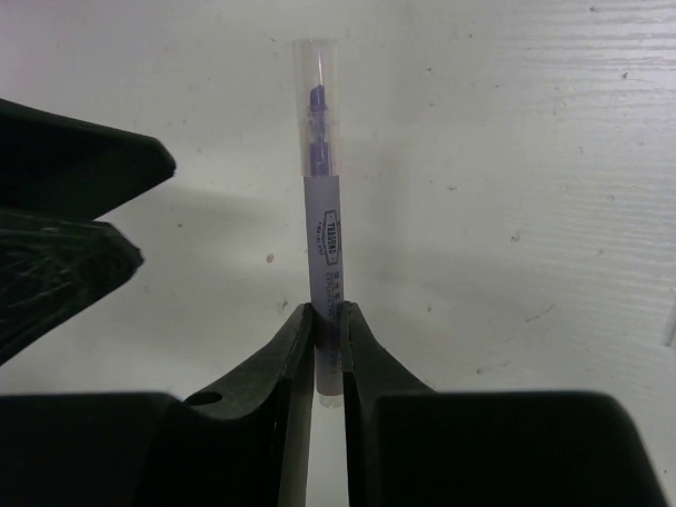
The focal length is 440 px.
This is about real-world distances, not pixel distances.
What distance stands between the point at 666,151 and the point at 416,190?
96mm

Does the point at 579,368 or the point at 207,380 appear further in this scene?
the point at 207,380

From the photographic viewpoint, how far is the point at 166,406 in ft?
0.11

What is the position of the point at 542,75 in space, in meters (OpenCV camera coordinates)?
(0.081, -0.071, 0.173)

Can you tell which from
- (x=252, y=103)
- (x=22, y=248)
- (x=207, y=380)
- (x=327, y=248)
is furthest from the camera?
(x=207, y=380)

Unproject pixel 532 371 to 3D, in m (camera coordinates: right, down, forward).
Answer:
(0.085, 0.052, 0.189)

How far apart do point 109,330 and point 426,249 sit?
247mm

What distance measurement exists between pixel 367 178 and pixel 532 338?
0.341 ft

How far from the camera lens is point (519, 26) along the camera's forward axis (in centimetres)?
17.4

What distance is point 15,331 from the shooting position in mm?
100

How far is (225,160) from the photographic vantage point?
0.25m

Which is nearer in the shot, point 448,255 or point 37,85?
point 448,255

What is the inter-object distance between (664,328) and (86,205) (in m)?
0.22

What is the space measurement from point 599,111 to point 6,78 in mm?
406

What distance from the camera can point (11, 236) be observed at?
9.1 cm

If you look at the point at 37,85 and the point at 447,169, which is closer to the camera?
the point at 447,169

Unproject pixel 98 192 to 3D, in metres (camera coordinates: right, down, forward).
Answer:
(-0.083, -0.021, 0.153)

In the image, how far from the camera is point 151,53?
26.8 centimetres

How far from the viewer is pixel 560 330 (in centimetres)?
18.1

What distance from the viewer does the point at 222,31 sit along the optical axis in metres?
0.24

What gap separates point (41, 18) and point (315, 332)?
0.34 m

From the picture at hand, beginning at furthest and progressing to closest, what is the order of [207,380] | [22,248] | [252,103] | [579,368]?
[207,380] → [252,103] → [579,368] → [22,248]

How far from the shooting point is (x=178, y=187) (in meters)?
0.27
